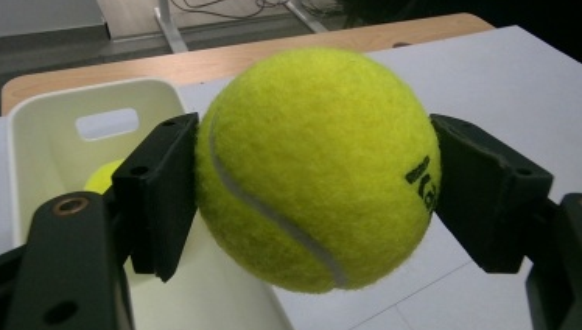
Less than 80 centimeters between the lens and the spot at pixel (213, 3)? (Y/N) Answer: N
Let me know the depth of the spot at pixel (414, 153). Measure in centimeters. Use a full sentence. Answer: From the viewpoint of this photo, the spot at pixel (414, 153) is 6.5 centimeters away.
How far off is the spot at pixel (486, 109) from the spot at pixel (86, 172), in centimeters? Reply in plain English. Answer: Straight-line distance, the spot at pixel (86, 172) to the spot at pixel (486, 109): 44.9 centimeters.
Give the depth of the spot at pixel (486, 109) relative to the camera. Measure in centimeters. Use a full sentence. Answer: In this image, the depth of the spot at pixel (486, 109) is roughly 43.1 centimeters.
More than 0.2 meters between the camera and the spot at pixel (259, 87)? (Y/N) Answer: N
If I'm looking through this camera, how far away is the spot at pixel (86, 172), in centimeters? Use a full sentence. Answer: Seen from the camera, the spot at pixel (86, 172) lies at a depth of 25.7 centimeters.
